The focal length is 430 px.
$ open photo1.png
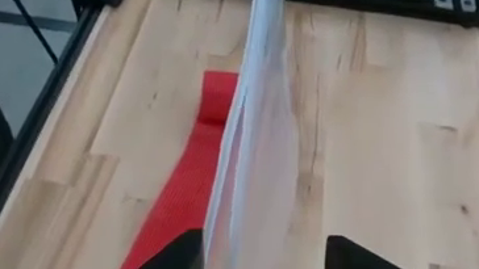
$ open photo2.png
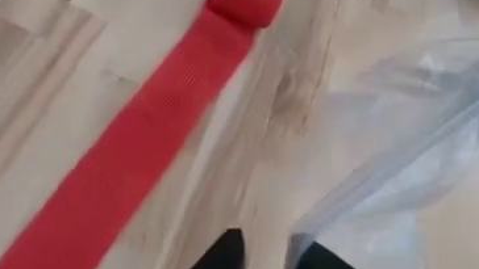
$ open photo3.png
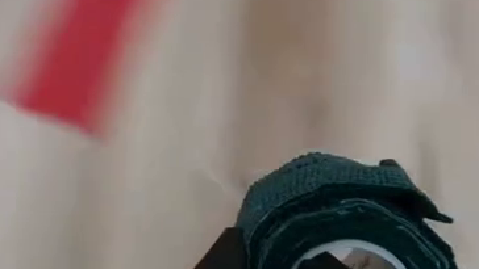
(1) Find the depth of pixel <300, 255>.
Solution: 8.7 centimetres
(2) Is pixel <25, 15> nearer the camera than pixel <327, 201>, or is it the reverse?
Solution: Pixel <327, 201>
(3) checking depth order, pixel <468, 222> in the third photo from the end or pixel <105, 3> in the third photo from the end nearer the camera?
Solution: Pixel <468, 222> in the third photo from the end
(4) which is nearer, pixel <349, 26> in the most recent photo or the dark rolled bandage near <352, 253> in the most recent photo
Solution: The dark rolled bandage near <352, 253> in the most recent photo
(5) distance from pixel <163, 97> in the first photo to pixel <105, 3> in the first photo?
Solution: 16.8 centimetres
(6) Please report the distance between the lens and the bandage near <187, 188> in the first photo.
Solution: 37.2 centimetres
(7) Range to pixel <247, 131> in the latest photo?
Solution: 21.0 centimetres
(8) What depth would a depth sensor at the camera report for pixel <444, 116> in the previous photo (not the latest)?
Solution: 42.0 centimetres
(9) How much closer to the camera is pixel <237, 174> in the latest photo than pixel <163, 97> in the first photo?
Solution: 23.6 centimetres
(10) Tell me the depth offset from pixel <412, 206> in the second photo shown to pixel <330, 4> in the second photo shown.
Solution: 6.4 centimetres
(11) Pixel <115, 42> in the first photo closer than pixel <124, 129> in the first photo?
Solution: No
